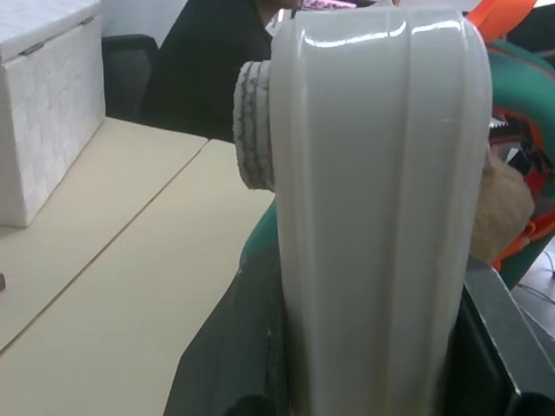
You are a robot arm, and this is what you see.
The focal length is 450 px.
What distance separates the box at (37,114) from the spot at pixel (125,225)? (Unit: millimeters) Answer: around 141 millimeters
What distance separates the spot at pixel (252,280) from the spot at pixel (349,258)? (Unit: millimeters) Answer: around 18 millimeters
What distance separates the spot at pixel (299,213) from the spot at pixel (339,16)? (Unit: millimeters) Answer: around 28 millimeters
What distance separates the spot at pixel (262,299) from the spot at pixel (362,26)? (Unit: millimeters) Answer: around 41 millimeters
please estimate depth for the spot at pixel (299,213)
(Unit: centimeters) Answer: around 6 centimeters
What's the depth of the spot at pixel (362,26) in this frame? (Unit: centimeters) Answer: around 6 centimeters
